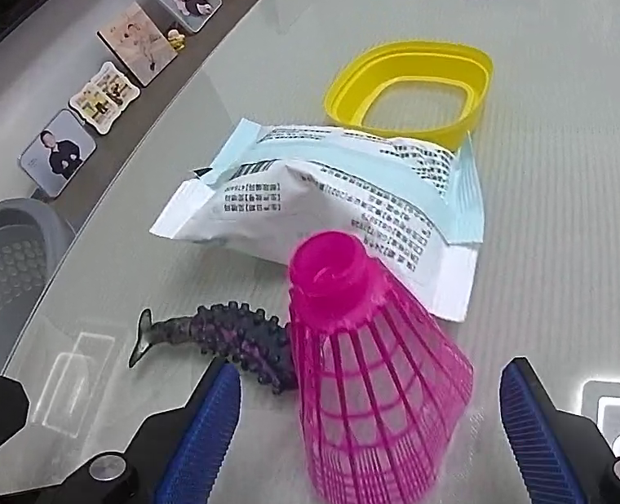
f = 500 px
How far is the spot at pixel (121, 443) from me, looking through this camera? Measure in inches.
6.4 in.

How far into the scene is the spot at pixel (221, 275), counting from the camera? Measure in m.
0.197 m.

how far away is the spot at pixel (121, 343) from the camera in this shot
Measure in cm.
19.2 cm.

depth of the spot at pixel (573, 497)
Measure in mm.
66 mm.

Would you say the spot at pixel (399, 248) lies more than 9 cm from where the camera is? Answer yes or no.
Yes.

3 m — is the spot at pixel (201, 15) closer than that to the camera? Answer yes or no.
Yes.

